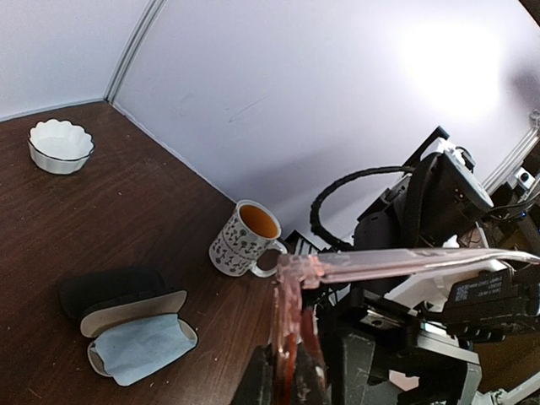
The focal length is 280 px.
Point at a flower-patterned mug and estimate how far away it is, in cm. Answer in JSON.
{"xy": [242, 245], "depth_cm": 48.1}
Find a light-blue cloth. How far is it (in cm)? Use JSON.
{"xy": [137, 348], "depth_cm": 29.8}
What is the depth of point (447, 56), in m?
0.546
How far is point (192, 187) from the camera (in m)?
0.666
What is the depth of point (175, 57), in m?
0.674
